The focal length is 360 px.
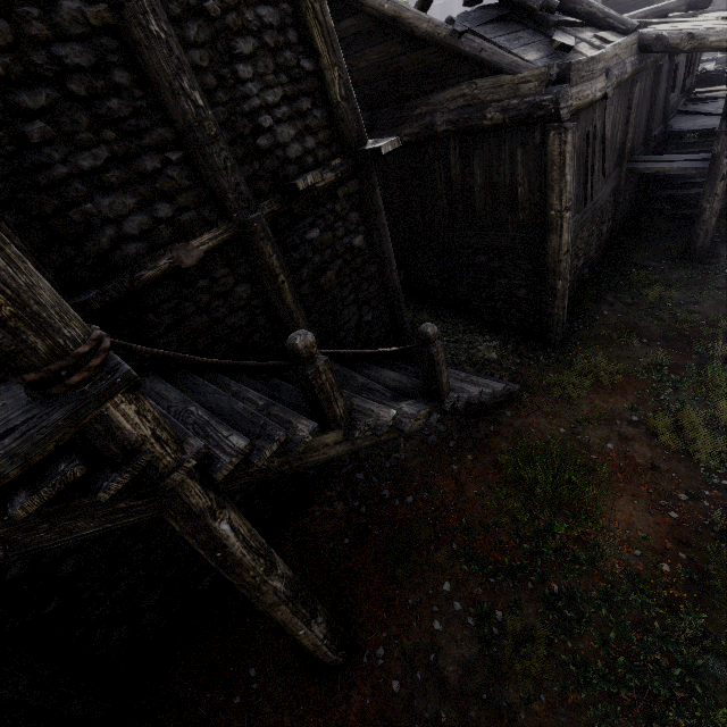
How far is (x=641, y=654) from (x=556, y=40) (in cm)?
960

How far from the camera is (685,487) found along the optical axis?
5801 mm

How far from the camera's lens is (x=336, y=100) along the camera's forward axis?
17.6 feet

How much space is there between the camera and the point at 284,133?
501 centimetres

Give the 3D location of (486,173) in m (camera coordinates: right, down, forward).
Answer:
(2.62, -4.05, 7.73)

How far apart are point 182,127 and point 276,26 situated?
2.00 m

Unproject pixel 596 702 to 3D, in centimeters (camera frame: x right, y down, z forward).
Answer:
(271, 394, 423)

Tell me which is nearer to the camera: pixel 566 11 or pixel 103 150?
pixel 103 150

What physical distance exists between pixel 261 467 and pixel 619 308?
1001cm

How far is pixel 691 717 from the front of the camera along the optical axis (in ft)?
13.0

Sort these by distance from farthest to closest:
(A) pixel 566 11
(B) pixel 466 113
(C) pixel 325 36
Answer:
(A) pixel 566 11 > (B) pixel 466 113 > (C) pixel 325 36

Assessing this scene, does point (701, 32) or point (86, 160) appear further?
point (701, 32)

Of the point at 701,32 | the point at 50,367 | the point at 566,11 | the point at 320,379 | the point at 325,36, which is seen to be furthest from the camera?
the point at 566,11

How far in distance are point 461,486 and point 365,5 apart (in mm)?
9671

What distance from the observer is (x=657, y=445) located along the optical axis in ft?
21.1

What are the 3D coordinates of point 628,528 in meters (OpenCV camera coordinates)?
(4.04, 2.52, 5.54)

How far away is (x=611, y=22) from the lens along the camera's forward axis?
8.54 meters

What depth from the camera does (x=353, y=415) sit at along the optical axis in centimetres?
411

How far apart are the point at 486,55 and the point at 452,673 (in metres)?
9.96

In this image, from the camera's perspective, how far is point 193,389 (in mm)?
4152

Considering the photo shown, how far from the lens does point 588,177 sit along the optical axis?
8133 mm

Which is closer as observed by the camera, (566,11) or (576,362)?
(576,362)

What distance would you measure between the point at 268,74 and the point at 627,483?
26.7 feet
